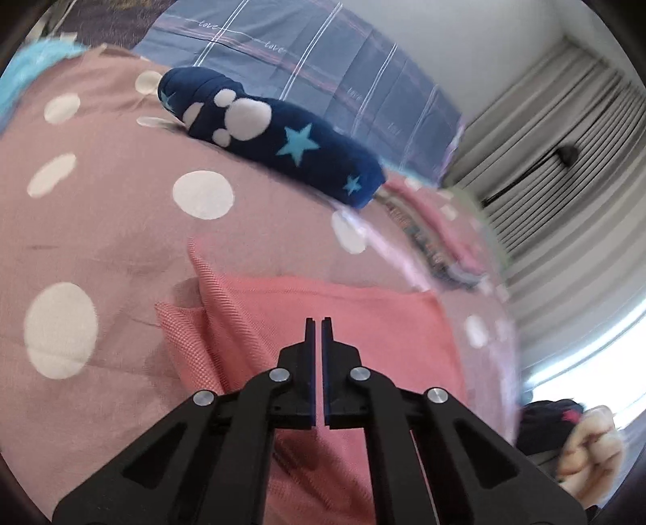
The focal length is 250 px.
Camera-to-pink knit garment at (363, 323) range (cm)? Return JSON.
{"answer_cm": 23.5}
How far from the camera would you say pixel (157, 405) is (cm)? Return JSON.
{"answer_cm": 10.4}
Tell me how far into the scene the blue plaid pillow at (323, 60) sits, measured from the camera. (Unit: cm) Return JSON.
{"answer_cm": 66.1}
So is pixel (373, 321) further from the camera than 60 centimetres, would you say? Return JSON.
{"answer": false}
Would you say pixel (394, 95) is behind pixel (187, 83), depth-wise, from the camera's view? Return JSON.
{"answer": true}
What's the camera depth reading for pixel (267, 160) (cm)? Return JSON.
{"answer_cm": 28.3}
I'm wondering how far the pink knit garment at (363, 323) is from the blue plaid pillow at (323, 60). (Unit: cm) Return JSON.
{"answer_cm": 87.8}
